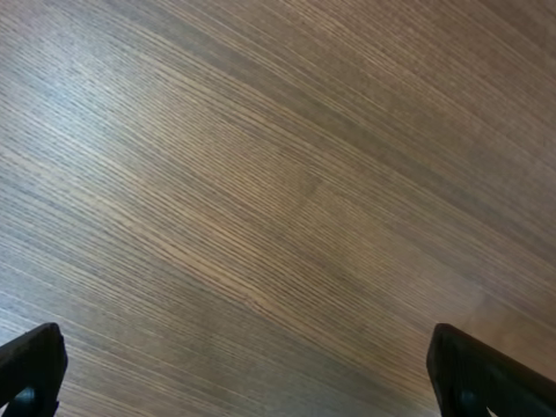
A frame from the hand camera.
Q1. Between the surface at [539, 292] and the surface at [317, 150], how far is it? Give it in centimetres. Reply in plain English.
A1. About 22.0cm apart.

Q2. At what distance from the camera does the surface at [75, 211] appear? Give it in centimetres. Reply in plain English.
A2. It's roughly 22.5cm from the lens.

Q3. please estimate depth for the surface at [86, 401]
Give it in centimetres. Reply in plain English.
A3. Somewhere near 23.3cm.

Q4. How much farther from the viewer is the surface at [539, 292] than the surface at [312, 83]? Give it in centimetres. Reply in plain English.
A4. Around 5.9cm, I think.

